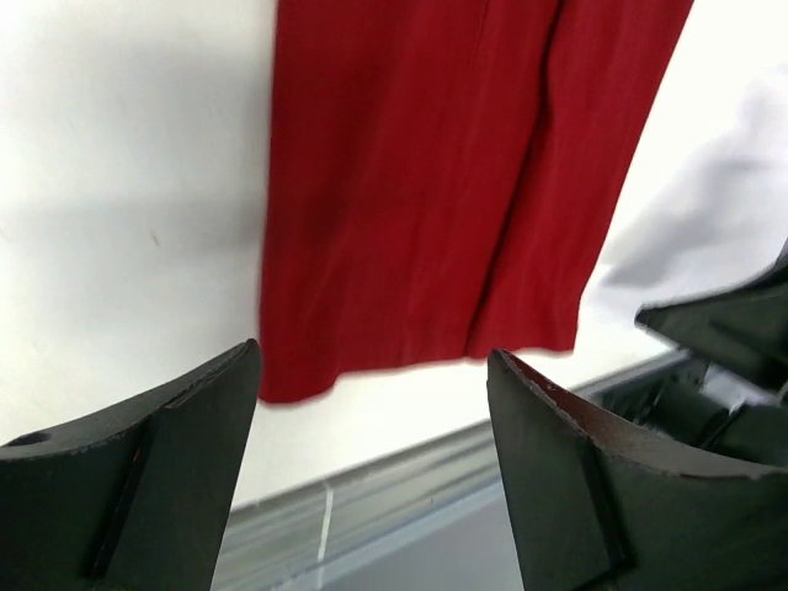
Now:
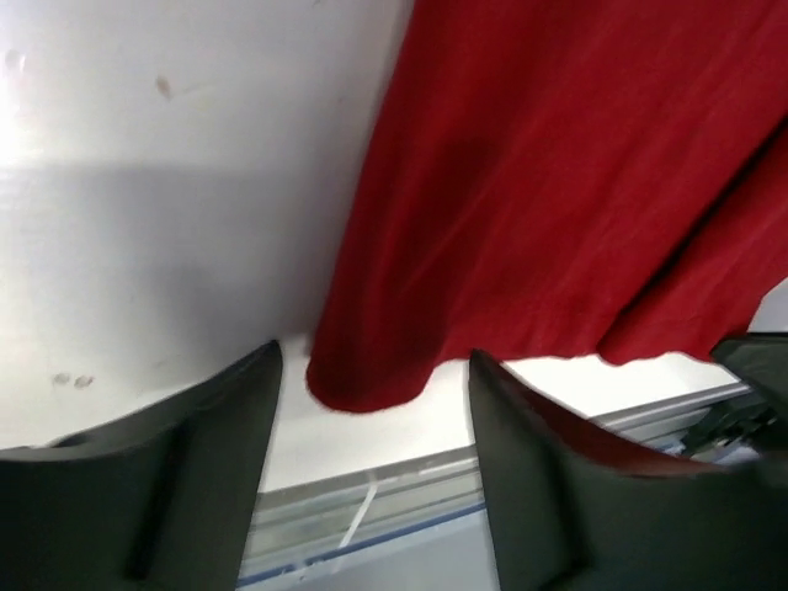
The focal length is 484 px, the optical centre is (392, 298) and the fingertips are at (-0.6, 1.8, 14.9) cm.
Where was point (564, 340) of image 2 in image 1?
[426, 350]
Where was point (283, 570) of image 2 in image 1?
[274, 585]
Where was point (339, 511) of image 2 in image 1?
[308, 523]
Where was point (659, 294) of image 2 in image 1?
[488, 304]
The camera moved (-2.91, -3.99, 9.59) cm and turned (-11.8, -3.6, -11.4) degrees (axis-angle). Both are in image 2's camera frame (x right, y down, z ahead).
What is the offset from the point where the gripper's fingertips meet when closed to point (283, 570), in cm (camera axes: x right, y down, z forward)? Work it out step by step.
In image 1: (274, 585)
Lens distortion: small
Corrected for the turn = (274, 585) rotated by (11.8, 3.6, 11.4) degrees = (275, 439)
Disparity in y = 439 - 570 = -131 px
Pixels from centre = 439 - 298 = 141 px
Depth = (focal length * move down - pixels from centre * move ahead) / disparity = (484 * (-3.99) - 141 * 9.59) / (-131) = (-1931.16 - 1352.19) / (-131) = -3283.35 / (-131) = 25.1 cm
Right of the camera ~ -5.7 cm
Down from the camera ~ 14.3 cm
From the fingertips = (right, down, depth) - fingertips = (-5.7, 14.3, 25.1) - (-0.6, 1.8, 14.9) = (-5.1, 12.5, 10.2) cm
Between the fingers? no
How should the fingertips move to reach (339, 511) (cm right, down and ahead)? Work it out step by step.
In image 1: (308, 523)
Lens distortion: small
Corrected for the turn = (308, 523) rotated by (11.8, 3.6, 11.4) degrees = (313, 394)
Disparity in y = 394 - 511 = -117 px
Pixels from centre = 394 - 298 = 96 px
Depth = (focal length * move down - pixels from centre * move ahead) / disparity = (484 * (-3.99) - 96 * 9.59) / (-117) = (-1931.16 - 920.64) / (-117) = -2851.8 / (-117) = 24.4 cm
Right of the camera = (x - centre x) * depth / focal length = (339 - 392) * 24.4 / 484 = -2.7 cm
Down from the camera = (y - centre y) * depth / focal length = (511 - 298) * 24.4 / 484 = 10.7 cm
From the fingertips = (right, down, depth) - fingertips = (-2.7, 10.7, 24.4) - (-0.6, 1.8, 14.9) = (-2.1, 8.9, 9.5) cm
Between the fingers? no
